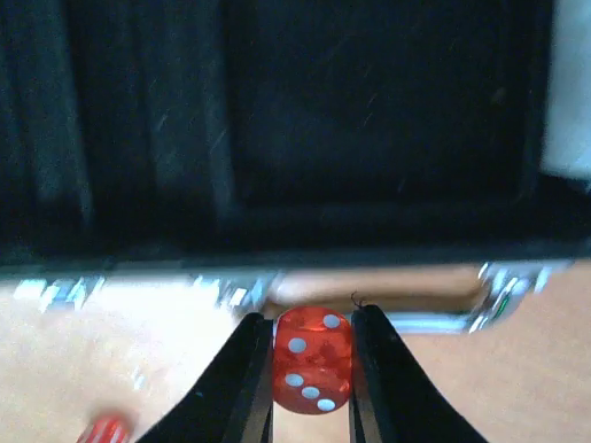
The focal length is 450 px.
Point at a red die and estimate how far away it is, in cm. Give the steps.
Pixel: (312, 347)
Edges: (312, 307), (312, 413)
Size in the image = 413 - 307 = 106 px
True size ≈ 2.1 cm
Depth = focal length · true size / size in the image = 450 · 2.1 / 106 = 8.9 cm
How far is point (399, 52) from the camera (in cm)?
15.2
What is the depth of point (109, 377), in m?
0.19
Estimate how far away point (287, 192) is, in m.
0.16
